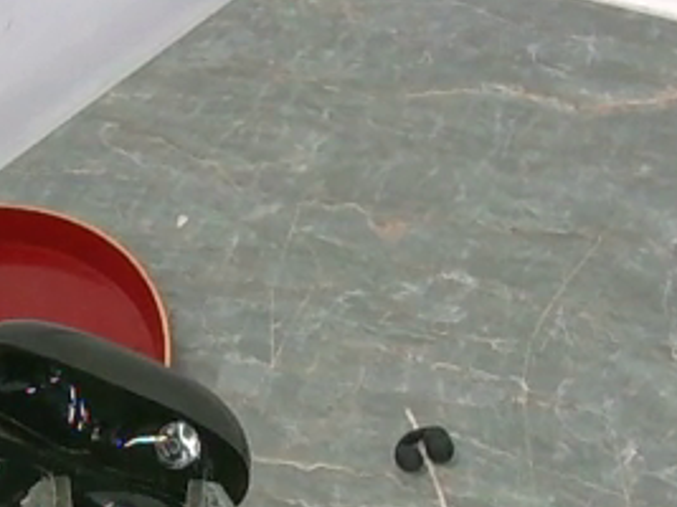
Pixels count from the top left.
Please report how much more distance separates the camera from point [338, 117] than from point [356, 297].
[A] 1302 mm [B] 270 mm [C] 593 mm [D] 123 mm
D
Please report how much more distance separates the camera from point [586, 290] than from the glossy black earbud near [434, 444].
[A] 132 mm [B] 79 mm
B
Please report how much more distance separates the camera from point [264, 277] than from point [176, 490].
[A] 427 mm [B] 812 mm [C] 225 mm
A
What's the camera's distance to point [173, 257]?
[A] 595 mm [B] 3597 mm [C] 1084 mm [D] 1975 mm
A
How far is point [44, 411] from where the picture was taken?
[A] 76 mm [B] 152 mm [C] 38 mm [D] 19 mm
B
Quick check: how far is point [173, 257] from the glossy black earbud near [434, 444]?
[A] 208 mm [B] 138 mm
A
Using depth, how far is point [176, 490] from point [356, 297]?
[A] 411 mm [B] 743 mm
A
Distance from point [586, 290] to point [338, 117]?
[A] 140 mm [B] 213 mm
B
